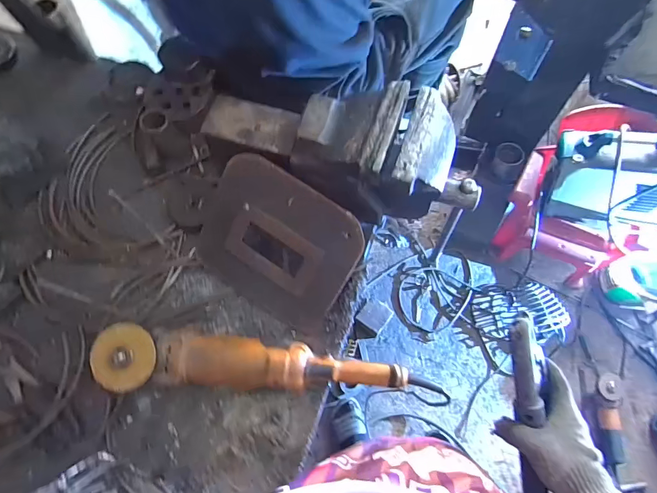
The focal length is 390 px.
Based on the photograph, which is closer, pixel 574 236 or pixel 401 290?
pixel 574 236

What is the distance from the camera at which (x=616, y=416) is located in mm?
1199

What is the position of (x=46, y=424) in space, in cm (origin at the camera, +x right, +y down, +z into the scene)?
(-36.4, 23.4, 53.8)

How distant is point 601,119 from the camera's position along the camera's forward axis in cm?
111.5

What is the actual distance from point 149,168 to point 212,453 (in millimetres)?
439

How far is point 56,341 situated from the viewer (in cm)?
57.8

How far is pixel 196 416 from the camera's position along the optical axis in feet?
1.775

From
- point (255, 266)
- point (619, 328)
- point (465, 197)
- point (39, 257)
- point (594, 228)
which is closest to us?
point (465, 197)

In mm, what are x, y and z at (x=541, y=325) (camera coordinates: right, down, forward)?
(762, 282, 1341)

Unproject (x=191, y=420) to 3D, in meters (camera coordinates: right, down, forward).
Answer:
(-0.182, 0.235, 0.540)

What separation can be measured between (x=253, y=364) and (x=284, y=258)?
145 mm

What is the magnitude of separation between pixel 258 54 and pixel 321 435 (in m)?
1.152

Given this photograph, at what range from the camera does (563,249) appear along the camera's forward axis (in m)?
1.291

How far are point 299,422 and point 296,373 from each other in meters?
0.087

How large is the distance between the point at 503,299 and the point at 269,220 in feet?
3.756

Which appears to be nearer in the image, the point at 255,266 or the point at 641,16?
the point at 255,266

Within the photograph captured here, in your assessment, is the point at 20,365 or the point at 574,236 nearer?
the point at 20,365

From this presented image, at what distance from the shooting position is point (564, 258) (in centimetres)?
130.8

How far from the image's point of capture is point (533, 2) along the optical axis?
3.002ft

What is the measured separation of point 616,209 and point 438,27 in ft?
2.692

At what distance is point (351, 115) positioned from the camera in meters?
0.461

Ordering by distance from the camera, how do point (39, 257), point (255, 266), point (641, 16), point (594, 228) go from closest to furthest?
1. point (255, 266)
2. point (39, 257)
3. point (641, 16)
4. point (594, 228)

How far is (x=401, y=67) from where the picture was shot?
0.718 metres
